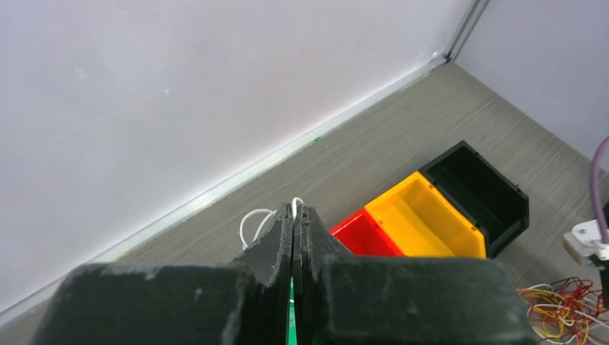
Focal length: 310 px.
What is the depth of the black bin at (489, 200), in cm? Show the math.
Real size: about 18.1 cm
Edges: (447, 151), (515, 237)
Apparent size = sqrt((515 - 447)^2 + (237 - 151)^2) = 110 px
Depth = focal length * real size / apparent size = 310 * 18.1 / 110 = 51.0 cm
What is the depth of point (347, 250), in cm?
9.0
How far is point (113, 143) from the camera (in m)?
0.374
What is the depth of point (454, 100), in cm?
72.3
